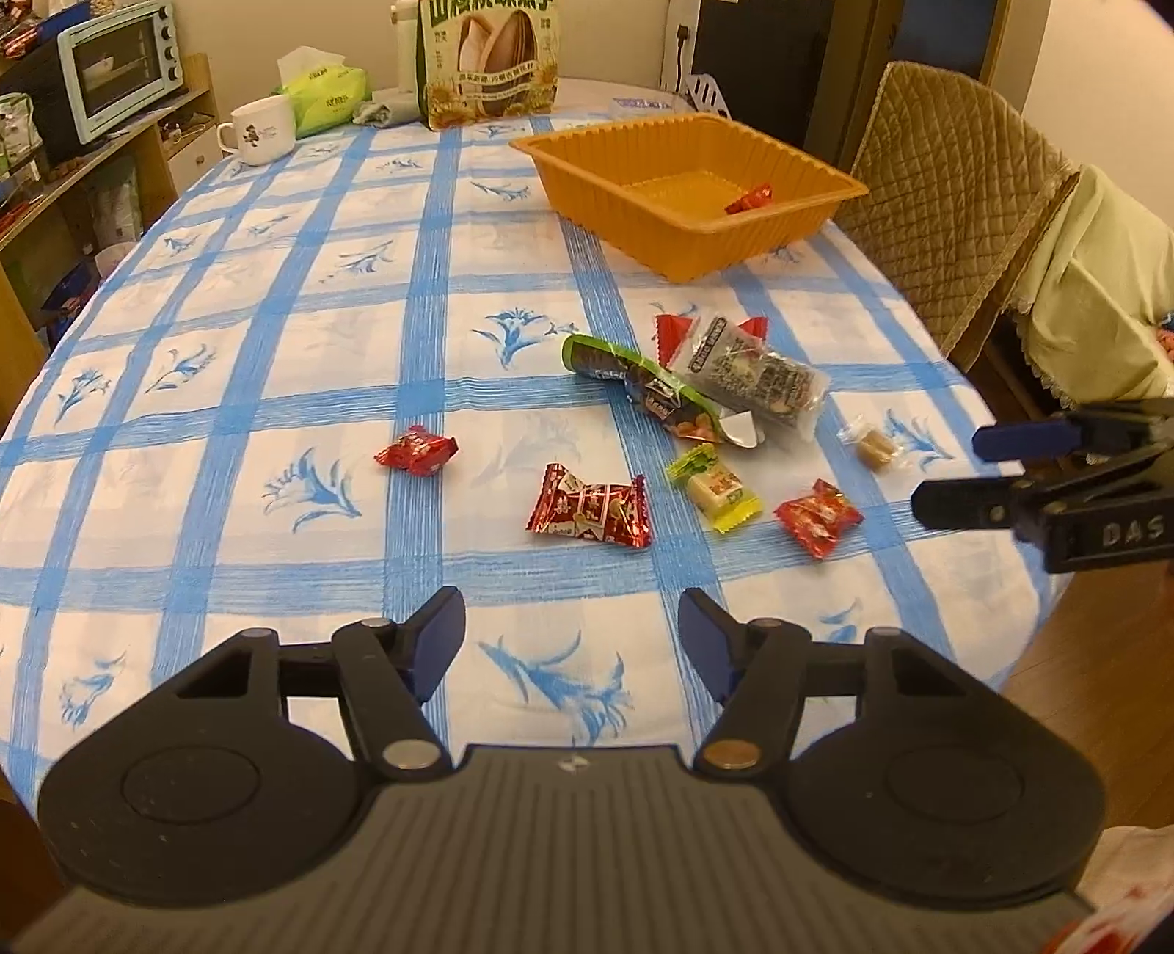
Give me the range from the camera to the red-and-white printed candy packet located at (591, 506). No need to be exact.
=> Estimated at 25 cm.
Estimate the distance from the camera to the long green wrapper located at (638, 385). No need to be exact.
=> That's 29 cm.
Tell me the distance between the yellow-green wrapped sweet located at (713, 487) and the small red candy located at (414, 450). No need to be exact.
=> Close to 15 cm.
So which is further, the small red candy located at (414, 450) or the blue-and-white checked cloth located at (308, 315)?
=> The blue-and-white checked cloth.
